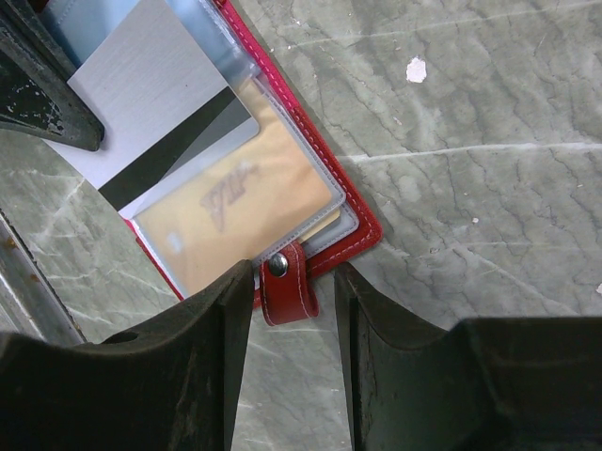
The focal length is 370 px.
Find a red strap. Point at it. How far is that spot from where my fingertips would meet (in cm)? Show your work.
Where the fingertips would meet: at (300, 264), depth ≈ 14.9 cm
Red strap: at (289, 301), depth ≈ 14.4 cm
Ahead = object depth − fingertip depth = 14.4 − 14.9 = -0.5 cm
Right of the fingertips ≈ -0.4 cm
Down from the fingertips ≈ 1.4 cm
Distance = √(ahead² + right² + down²) = √((-0.5)² + (-0.4)² + 1.4²) = 1.5 cm
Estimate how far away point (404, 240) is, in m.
0.140
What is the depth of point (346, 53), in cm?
12.5
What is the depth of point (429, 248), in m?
0.138
